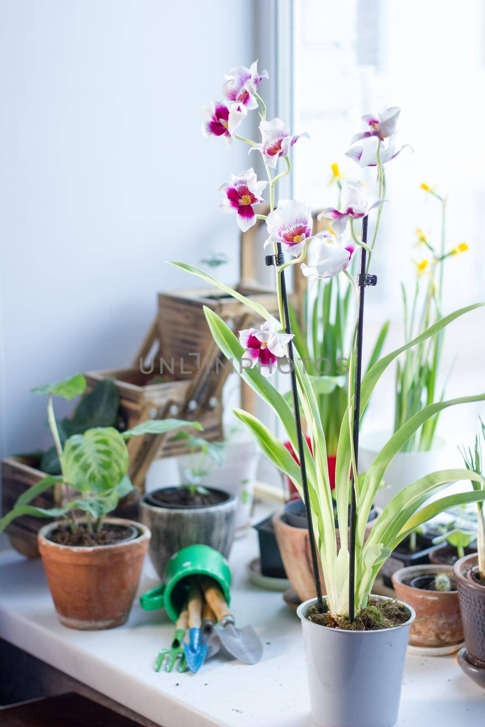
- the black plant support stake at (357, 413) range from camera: 1.30 metres
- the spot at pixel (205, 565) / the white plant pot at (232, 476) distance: 0.34 metres
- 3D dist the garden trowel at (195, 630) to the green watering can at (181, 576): 0.08 metres
